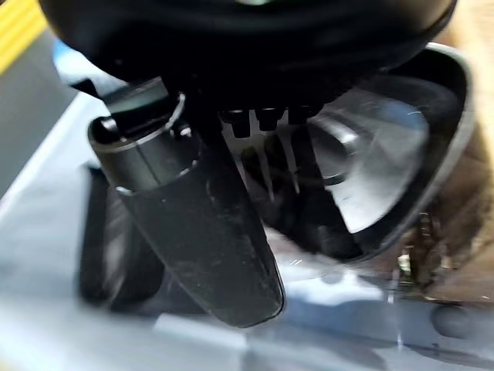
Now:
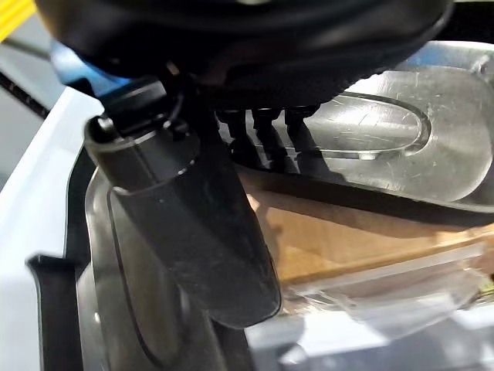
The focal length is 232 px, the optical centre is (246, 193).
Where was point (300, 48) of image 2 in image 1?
on the gripper
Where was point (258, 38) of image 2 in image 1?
on the gripper
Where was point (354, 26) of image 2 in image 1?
on the gripper
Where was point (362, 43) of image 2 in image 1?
on the gripper
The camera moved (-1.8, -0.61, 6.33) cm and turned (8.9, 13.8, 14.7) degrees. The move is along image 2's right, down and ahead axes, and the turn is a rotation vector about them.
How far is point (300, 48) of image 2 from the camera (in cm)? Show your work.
Match in image 1: it moves with the camera, so can't triangulate
Estimated depth ≈ 4.6 cm
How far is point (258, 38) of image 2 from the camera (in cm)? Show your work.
Match in image 1: it moves with the camera, so can't triangulate
Estimated depth ≈ 4.3 cm
